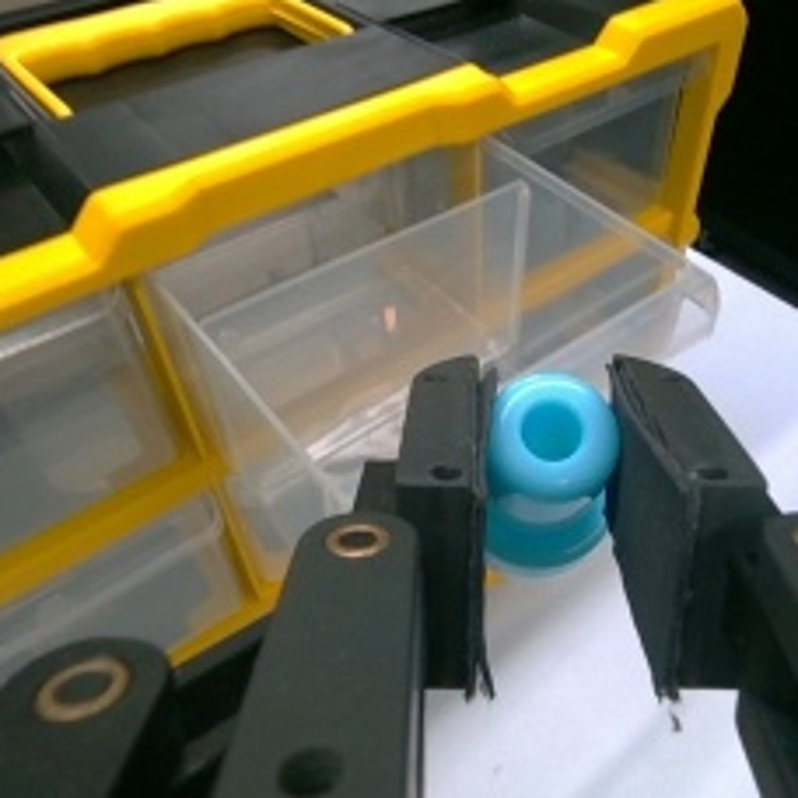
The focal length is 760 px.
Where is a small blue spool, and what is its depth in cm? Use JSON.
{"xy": [554, 435], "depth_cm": 10.1}
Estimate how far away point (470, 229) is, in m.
0.236
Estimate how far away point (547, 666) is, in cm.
42.5
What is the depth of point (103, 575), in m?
0.252
